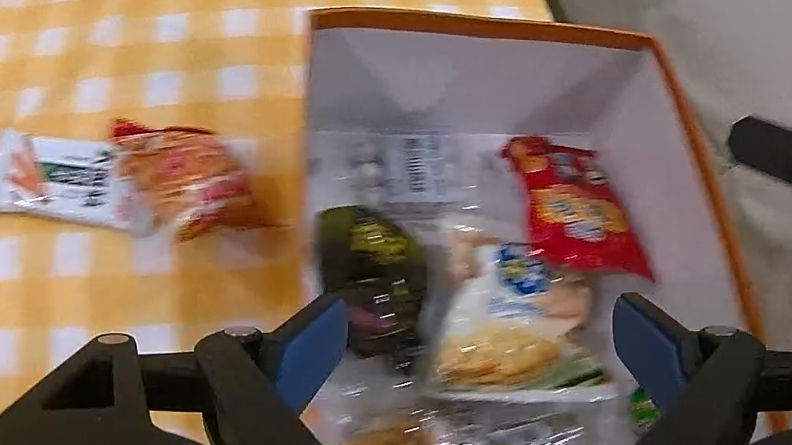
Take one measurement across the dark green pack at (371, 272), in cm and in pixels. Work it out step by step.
True size ≈ 7.8 cm
Opposite edges: (371, 211), (371, 356)
Size in pixels = 356 − 211 = 145 px
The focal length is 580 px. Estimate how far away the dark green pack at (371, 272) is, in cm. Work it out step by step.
Depth = focal length × true size / size in pixels = 580 × 7.8 / 145 = 31.2 cm
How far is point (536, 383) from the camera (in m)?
0.29
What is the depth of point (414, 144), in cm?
37.9
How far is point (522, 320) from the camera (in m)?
0.31
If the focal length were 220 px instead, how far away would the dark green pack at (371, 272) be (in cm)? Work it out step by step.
Depth = focal length × true size / size in pixels = 220 × 7.8 / 145 = 11.8 cm
